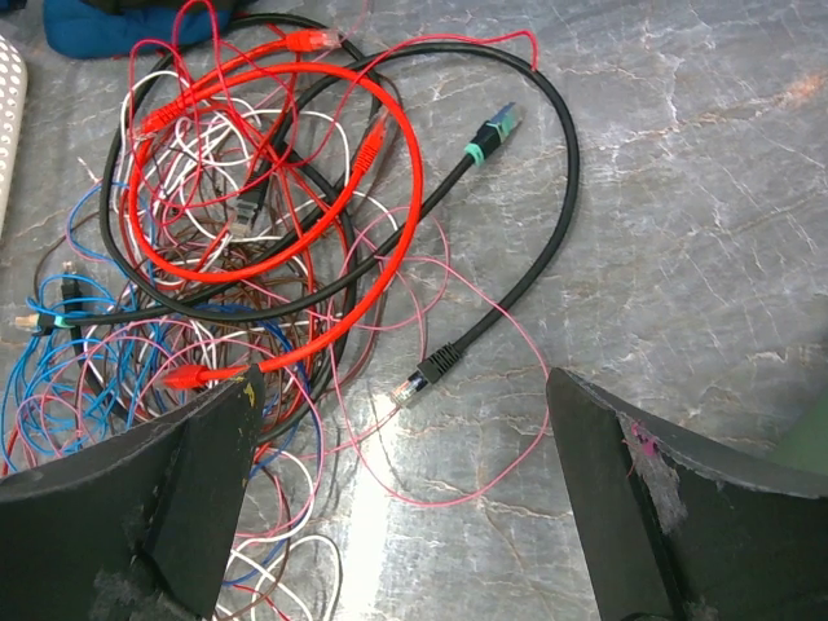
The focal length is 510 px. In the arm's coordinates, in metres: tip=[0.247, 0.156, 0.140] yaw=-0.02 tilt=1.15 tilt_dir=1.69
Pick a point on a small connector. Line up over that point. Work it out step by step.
Small connector: pixel (496, 130)
Spot straight below the gripper: (478, 411)
Gap right in the picture ≈ 0.020 m
Gap up in the picture ≈ 0.153 m
Picture right, in the arm's axes = (cos(yaw), sin(yaw)) = (cos(-0.02), sin(-0.02)) = (1.000, -0.020)
Picture up, in the arm's axes = (-sin(yaw), cos(yaw)) = (0.020, 1.000)
Move = gap right × picture right + gap up × picture up = 0.020 × (1.000, -0.020) + 0.153 × (0.020, 1.000) = (0.023, 0.153) m
Goal = tip + move = (0.247, 0.156) + (0.023, 0.153) = (0.270, 0.309) m
Length of the move = √(0.023² + 0.153²) = 0.155 m
Lined up before moving (within 0.02 m)? 0.155 ≥ 0.02, so no
